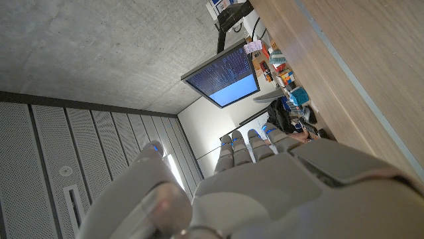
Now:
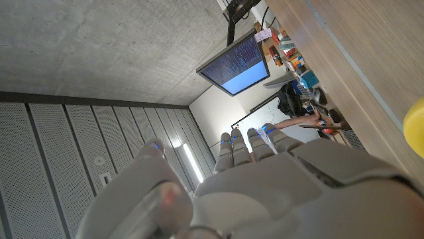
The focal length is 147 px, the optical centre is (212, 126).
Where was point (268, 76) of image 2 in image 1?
[258, 90]
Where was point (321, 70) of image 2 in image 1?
[313, 86]
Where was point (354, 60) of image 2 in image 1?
[356, 76]
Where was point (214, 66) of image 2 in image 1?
[201, 74]
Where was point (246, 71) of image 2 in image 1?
[236, 83]
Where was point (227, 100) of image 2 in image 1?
[216, 112]
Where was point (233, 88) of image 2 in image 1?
[222, 100]
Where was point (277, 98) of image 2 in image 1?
[266, 113]
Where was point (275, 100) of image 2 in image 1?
[265, 115]
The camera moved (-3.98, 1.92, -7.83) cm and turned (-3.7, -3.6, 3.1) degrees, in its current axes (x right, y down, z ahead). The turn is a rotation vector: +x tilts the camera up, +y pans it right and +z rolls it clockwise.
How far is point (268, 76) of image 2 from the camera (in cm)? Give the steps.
Match in image 1: (258, 90)
Lens distortion: small
Corrected for the turn = (258, 90) rotated by (3.7, 3.6, -3.1) degrees = (267, 76)
Disparity in x = 267 − 268 = -1 px, too small to triangulate
Depth ≈ 120.8 cm
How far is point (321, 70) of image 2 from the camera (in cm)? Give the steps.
Match in image 1: (313, 86)
Lens distortion: small
Corrected for the turn = (313, 86) rotated by (3.7, 3.6, -3.1) degrees = (327, 67)
Disparity in x = 327 − 321 = 6 px, too small to triangulate
Depth ≈ 50.0 cm
